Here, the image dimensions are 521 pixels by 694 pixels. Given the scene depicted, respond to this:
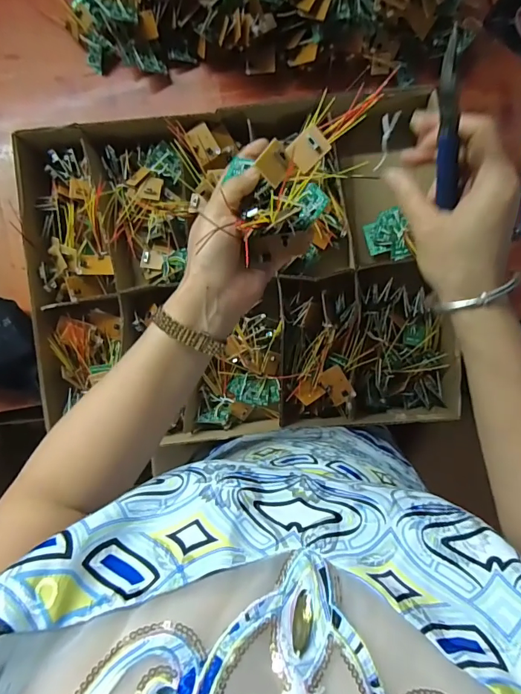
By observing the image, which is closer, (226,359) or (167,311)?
(167,311)

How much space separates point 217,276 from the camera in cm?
32.0

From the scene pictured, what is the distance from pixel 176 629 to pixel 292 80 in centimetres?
68.7

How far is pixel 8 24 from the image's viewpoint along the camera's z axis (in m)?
0.679

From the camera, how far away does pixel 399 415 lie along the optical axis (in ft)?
1.683

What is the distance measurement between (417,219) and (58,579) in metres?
0.289

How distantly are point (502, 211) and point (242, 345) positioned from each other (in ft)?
1.079

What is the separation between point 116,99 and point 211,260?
1.663 feet

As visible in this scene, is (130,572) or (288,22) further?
(288,22)

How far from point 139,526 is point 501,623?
0.598 feet

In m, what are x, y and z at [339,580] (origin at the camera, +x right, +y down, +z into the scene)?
(0.038, 0.113, 0.208)

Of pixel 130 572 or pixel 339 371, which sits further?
pixel 339 371

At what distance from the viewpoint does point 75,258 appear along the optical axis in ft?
1.712

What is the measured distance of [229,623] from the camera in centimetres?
19.0

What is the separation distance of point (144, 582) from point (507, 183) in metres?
0.305

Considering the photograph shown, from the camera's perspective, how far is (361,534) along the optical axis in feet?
0.760

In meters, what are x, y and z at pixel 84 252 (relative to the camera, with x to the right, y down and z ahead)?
(-0.222, -0.120, 0.541)

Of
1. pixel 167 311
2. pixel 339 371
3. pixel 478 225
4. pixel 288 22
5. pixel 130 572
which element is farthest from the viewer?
pixel 288 22

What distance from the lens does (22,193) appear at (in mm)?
509

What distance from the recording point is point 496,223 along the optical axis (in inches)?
10.56

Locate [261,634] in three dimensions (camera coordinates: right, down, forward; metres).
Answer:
(0.000, 0.125, 0.188)

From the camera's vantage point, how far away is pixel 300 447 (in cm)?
40.2

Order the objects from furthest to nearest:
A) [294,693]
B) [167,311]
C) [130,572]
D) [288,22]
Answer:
[288,22]
[167,311]
[130,572]
[294,693]
